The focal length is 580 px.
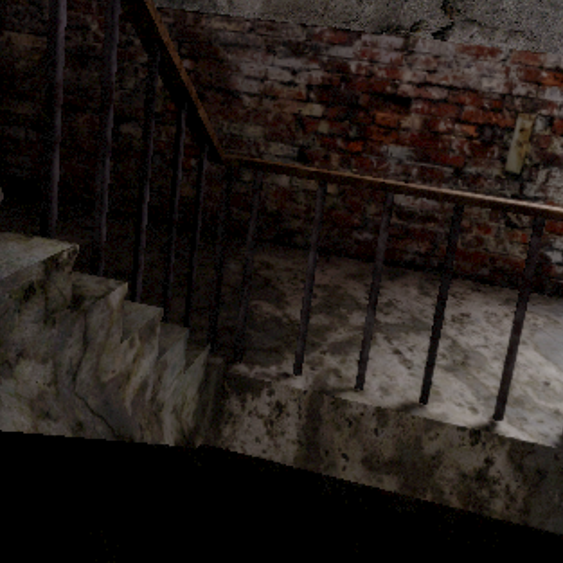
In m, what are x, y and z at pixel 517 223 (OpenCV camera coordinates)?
(1.40, -0.35, 3.34)

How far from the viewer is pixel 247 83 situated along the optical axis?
346 cm

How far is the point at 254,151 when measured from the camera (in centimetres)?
359

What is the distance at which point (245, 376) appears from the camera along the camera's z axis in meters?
2.25

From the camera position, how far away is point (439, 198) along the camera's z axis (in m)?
1.91

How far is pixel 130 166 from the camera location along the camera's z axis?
3.84 metres

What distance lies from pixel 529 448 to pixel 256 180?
4.36 ft

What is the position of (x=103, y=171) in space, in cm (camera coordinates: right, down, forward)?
(-41, -26, 133)

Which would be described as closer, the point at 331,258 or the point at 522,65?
the point at 522,65

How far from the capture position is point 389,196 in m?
1.97

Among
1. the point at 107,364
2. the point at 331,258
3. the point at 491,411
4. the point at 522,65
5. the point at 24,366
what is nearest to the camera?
the point at 24,366

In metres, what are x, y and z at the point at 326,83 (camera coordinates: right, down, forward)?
(0.27, -1.21, 3.34)

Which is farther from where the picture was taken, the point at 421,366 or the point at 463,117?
the point at 463,117

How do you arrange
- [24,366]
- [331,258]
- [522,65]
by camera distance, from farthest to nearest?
1. [331,258]
2. [522,65]
3. [24,366]

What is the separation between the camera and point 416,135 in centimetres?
331

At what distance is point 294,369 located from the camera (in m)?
2.29

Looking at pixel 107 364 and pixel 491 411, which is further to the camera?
pixel 491 411

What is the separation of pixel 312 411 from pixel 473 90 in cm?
207

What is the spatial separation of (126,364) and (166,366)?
26 cm

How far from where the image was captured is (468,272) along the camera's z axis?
351cm

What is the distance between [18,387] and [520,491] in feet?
5.79

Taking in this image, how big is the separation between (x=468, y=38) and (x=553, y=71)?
51cm

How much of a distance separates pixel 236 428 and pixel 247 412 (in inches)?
3.3
